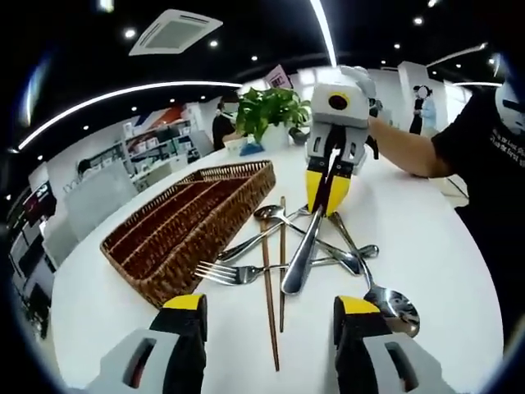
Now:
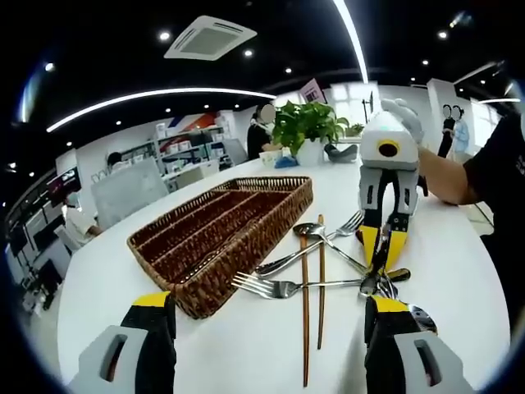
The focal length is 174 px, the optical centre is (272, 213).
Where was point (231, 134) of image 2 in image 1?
[198, 126]
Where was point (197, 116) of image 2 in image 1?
[163, 112]
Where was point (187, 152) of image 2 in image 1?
[155, 149]
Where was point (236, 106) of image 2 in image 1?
[202, 97]
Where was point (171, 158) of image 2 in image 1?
[140, 157]
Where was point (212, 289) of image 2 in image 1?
[177, 281]
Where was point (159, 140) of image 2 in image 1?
[127, 140]
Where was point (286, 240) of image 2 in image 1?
[247, 225]
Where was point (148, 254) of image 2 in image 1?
[118, 255]
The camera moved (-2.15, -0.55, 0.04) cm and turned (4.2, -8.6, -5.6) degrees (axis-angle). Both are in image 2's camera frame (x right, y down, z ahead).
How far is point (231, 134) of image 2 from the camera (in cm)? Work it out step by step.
In image 1: (198, 126)
Lens distortion: too large to triangulate
Estimated depth ≈ 523.9 cm
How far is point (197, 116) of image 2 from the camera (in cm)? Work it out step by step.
In image 1: (163, 112)
Lens distortion: too large to triangulate
Estimated depth ≈ 434.7 cm
